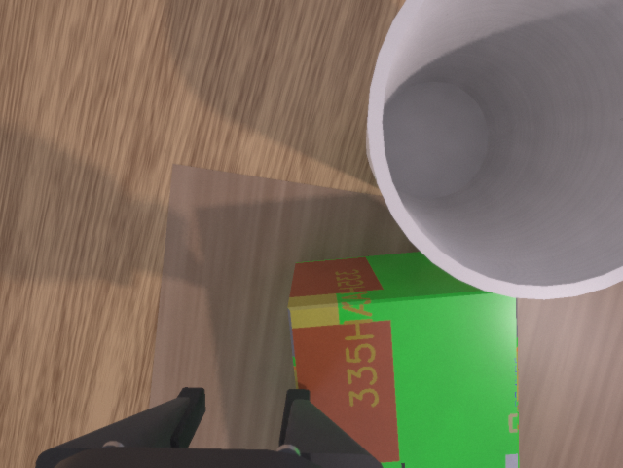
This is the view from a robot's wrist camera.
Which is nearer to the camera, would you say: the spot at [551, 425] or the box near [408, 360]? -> The closer one is the box near [408, 360].
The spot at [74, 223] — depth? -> The spot at [74, 223] sits about 18.5 cm away.
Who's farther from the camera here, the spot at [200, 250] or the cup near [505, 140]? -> It would be the spot at [200, 250].
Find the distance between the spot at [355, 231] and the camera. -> The depth is 18.4 cm.
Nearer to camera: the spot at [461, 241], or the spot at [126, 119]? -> The nearer one is the spot at [461, 241].
